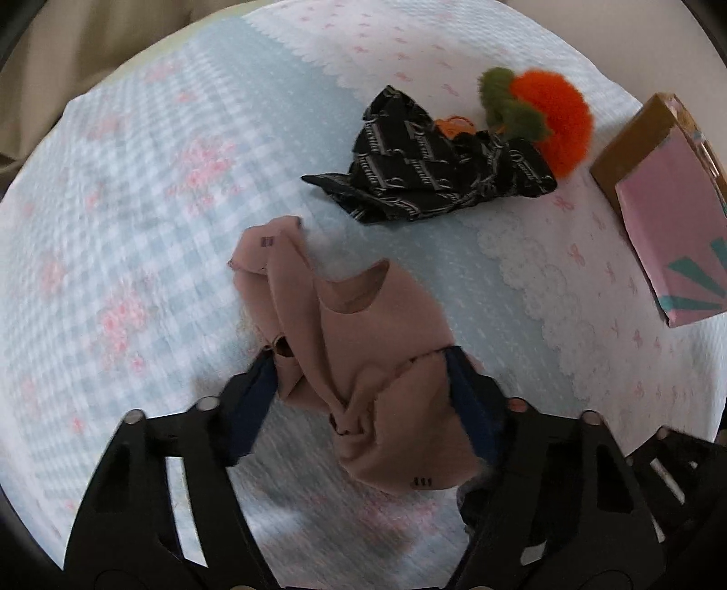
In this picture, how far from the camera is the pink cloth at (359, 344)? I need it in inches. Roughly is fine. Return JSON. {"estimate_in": 4}
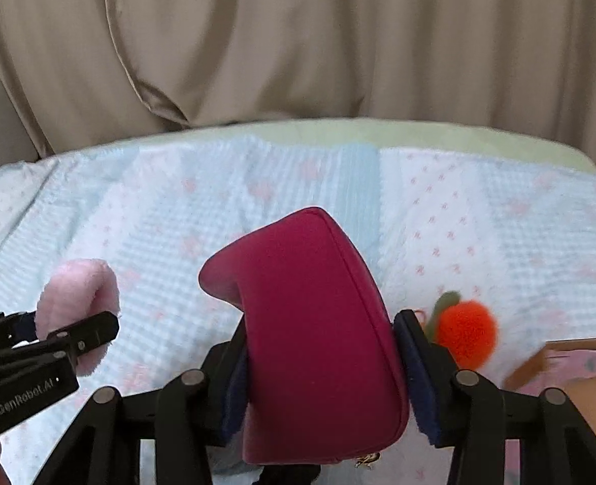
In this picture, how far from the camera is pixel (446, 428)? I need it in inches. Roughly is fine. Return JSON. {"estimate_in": 2}
